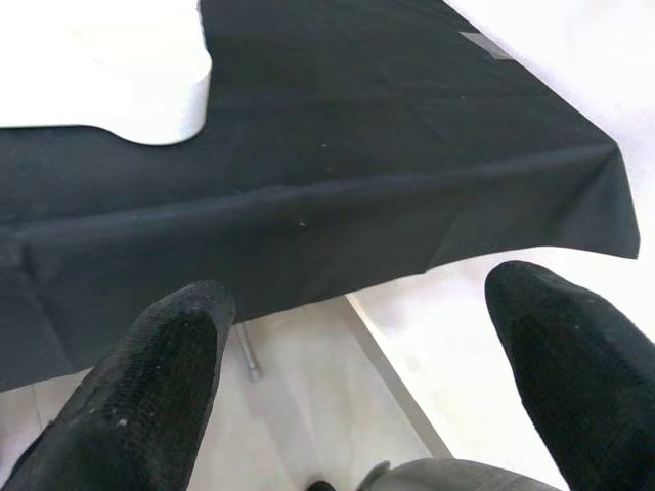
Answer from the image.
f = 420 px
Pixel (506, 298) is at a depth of 8.8 cm.
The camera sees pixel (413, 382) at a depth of 97.5 cm.
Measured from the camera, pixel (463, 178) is 32.6 cm away.
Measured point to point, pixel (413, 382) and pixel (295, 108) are 82.1 cm apart.
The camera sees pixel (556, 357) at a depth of 7.4 cm.
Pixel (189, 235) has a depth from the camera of 22.5 cm.
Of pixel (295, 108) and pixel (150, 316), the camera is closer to pixel (150, 316).
